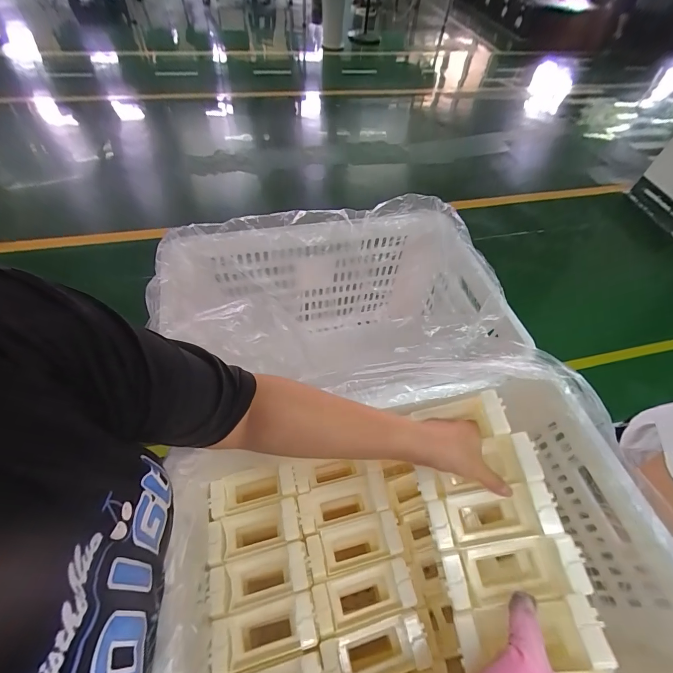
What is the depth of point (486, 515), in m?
0.358
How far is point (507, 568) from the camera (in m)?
0.329
